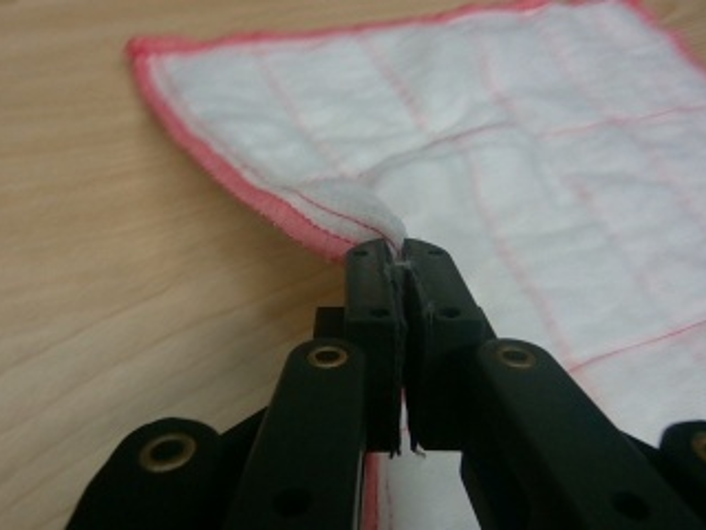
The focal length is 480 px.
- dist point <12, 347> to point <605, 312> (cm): 17.6
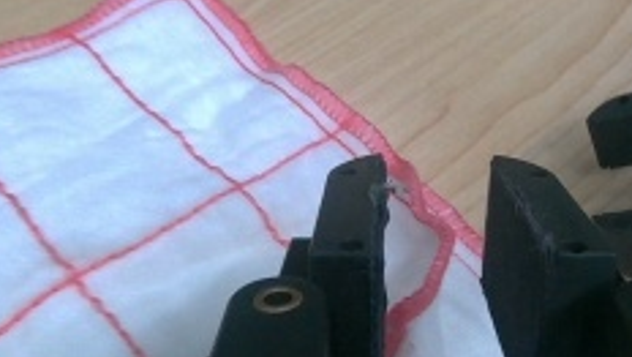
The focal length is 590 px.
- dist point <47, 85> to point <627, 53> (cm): 22.0
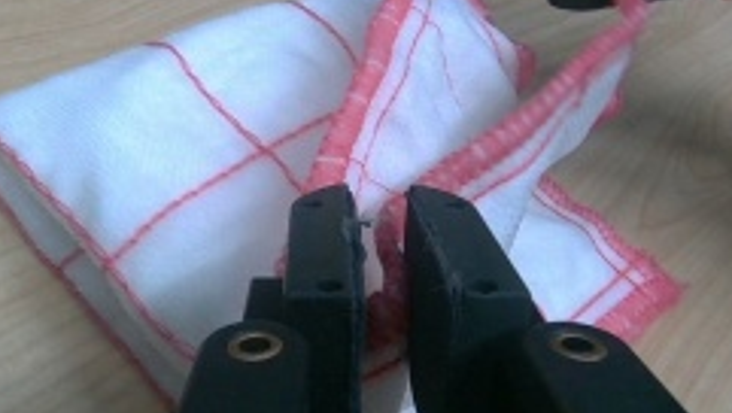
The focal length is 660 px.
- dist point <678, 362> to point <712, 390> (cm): 1.1
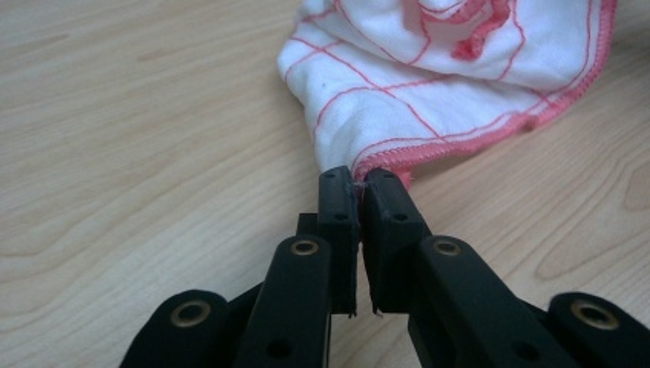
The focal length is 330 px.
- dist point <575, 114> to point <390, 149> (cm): 13.2
